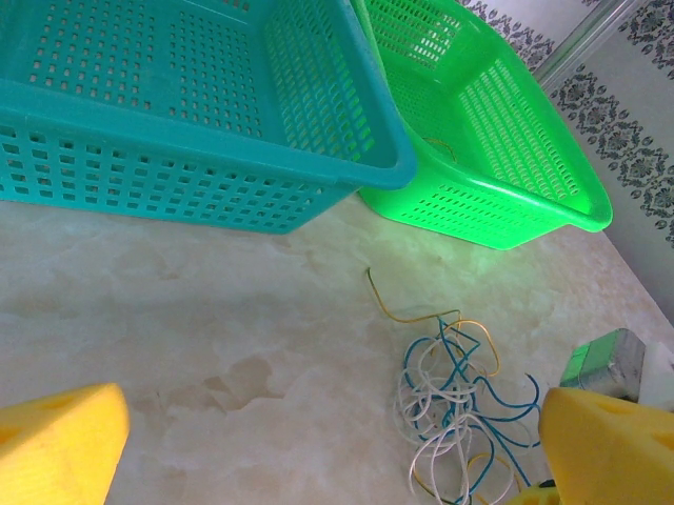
Comparing the beige marbled tabletop at column 211, row 347 and the bright green plastic basket at column 495, row 137, the more distant object is the bright green plastic basket.
The point at column 587, row 286 and the bright green plastic basket at column 495, row 137 are 21.2 cm apart.
In camera coordinates, the teal plastic lattice basket at column 211, row 159 has a depth of 17.7 cm.
The point at column 150, row 302 sits deeper in the scene than the point at column 67, row 164, by 4.1 cm.
The camera is separated from the point at column 587, row 286 by 48.8 cm.
Ranking the point at column 44, row 230 and the point at column 345, row 68 by depth, the farther comes out as the point at column 345, row 68.
The Euclidean distance from the teal plastic lattice basket at column 211, row 159 to the beige marbled tabletop at column 211, row 347 measures 11.1 cm.
The distance from the camera to the point at column 601, row 83 is 68.7 cm.
